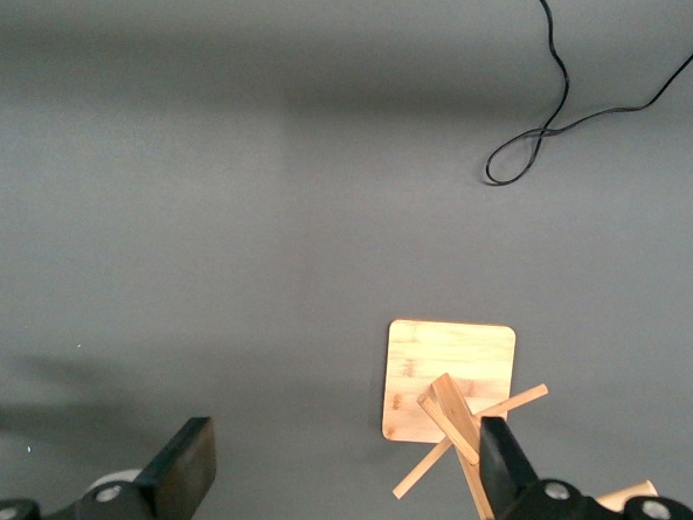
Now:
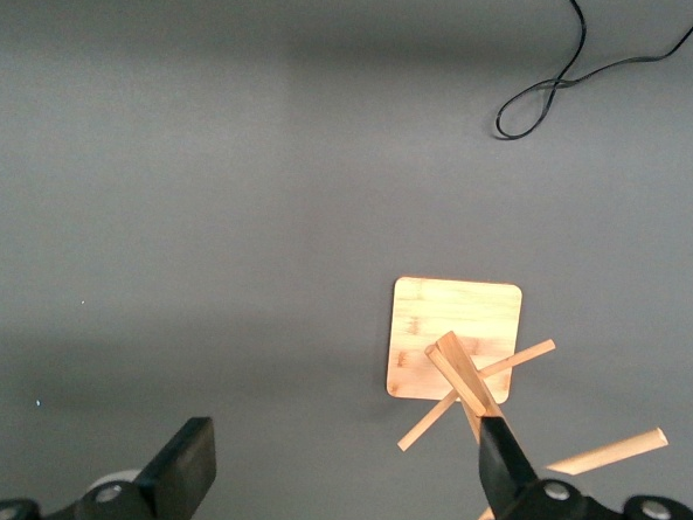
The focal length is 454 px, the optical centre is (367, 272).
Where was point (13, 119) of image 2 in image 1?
[19, 169]
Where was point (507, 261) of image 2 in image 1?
[500, 303]
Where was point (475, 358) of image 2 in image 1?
[469, 400]
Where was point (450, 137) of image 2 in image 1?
[441, 183]
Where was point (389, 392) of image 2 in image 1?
[385, 435]
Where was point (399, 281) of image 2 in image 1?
[393, 323]
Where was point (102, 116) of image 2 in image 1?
[104, 165]
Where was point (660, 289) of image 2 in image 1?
[652, 329]
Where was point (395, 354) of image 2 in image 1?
[390, 397]
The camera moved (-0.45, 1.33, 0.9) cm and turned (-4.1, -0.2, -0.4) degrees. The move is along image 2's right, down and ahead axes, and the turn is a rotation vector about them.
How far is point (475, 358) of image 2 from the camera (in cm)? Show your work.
Same point in image 1: (469, 400)
Lens distortion: small
Corrected for the turn = (469, 400) rotated by (4.1, 0.2, 0.4) degrees = (468, 366)
Parallax in y = 366 - 358 = 8 px, too small to triangulate
Depth by eye ≈ 58.0 cm
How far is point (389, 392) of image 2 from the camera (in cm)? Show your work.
Same point in image 1: (385, 435)
Lens distortion: small
Corrected for the turn = (385, 435) rotated by (4.1, 0.2, 0.4) degrees = (385, 399)
Parallax in y = 399 - 392 = 7 px, too small to triangulate
Depth by eye ≈ 59.1 cm
